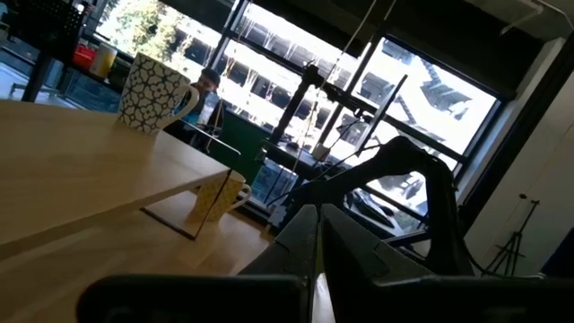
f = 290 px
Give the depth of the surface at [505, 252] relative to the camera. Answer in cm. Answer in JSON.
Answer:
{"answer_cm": 279}
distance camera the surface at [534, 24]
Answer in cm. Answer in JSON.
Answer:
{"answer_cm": 266}
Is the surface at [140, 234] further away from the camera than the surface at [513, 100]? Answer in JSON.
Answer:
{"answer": false}
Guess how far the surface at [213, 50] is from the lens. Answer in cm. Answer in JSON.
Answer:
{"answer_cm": 316}
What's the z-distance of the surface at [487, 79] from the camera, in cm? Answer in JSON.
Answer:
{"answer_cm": 288}
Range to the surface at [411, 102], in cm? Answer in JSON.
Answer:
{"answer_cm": 311}
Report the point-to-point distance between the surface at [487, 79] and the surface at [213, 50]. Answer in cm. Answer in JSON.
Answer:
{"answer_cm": 285}
